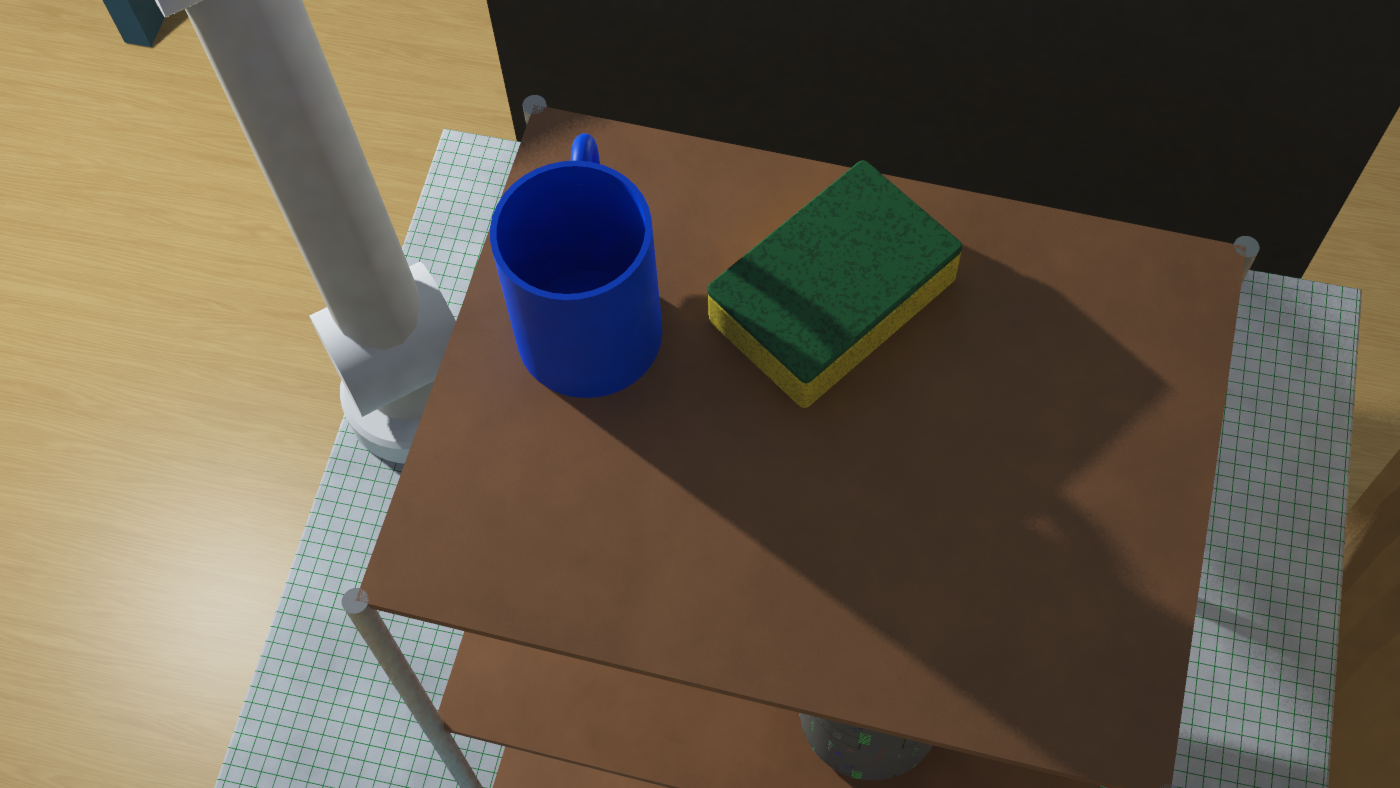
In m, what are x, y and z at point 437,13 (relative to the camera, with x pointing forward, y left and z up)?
(2.320, 0.353, 0.512)

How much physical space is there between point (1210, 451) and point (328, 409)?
1.421 metres

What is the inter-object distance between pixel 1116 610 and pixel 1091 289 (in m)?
0.168

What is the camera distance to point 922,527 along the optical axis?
0.806 m

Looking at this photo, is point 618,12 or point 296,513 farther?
point 296,513

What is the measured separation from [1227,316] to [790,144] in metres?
0.825

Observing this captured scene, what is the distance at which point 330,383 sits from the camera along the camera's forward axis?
207.8 centimetres

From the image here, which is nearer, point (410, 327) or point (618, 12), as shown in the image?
point (410, 327)

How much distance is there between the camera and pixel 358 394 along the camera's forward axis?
3.947 feet

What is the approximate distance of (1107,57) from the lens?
4.653 ft

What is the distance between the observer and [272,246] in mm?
2165

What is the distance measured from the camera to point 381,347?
1197 mm

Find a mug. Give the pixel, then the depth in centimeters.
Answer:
(573, 253), 85.1 centimeters

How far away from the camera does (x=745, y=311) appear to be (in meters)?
0.821

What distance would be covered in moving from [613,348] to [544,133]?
16.4 cm

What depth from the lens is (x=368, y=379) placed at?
1201 millimetres

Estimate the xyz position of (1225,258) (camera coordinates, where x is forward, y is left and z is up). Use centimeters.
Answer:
(86.5, -26.4, 6.8)

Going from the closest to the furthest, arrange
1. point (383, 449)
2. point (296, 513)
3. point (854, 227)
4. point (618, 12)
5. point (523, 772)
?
point (854, 227) < point (523, 772) < point (383, 449) < point (618, 12) < point (296, 513)
